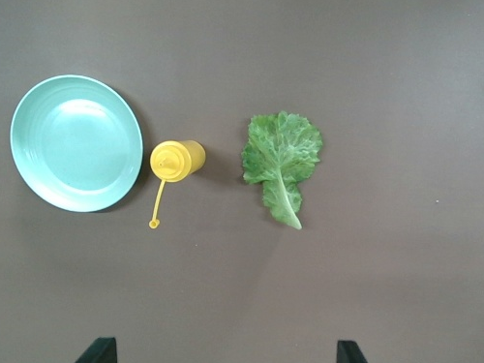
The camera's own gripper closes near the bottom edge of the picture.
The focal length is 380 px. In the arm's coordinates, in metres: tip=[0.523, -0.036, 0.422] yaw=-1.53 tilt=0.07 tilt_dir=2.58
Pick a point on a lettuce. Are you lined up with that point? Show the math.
Lettuce: at (280, 157)
Going straight down, the gripper lands at: (256, 202)
Offset right in the image ≈ 0.036 m
Offset up in the image ≈ 0.071 m
Image right, in the arm's axes = (cos(yaw), sin(yaw)) = (cos(-1.53), sin(-1.53)) = (0.041, -0.999)
Image up, in the arm's axes = (-sin(yaw), cos(yaw)) = (0.999, 0.041)
Move = offset right × image right + offset up × image up = 0.036 × (0.041, -0.999) + 0.071 × (0.999, 0.041) = (0.072, -0.033) m
Goal = tip + move = (0.523, -0.036) + (0.072, -0.033) = (0.595, -0.069) m
Length of the move = √(0.072² + (-0.033)²) = 0.079 m
Lined up (within 0.02 m)? 0.079 ≥ 0.02, so no
